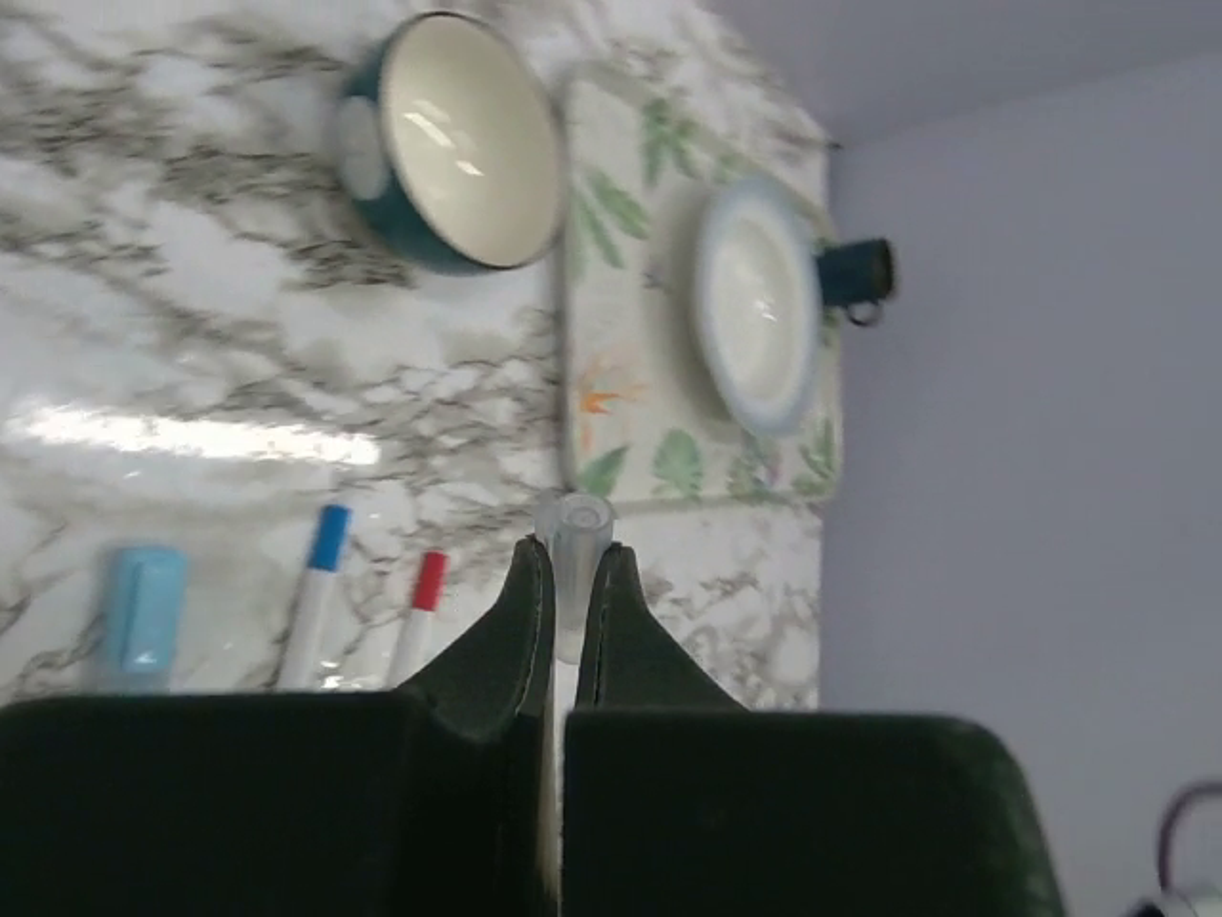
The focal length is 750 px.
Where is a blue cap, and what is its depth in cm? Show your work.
Location: (333, 520)
Endpoints: (321, 571), (338, 504)
Size in pixels = √((338 - 321)² + (571 - 504)²) = 69 px
Real size ≈ 3.1 cm
Distance = focal length · real size / size in pixels = 750 · 3.1 / 69 = 33.7 cm
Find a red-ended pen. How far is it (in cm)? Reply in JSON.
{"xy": [405, 648], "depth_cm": 38.0}
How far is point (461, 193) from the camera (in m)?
0.38
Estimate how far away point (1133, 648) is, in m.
0.69
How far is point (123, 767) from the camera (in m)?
0.03
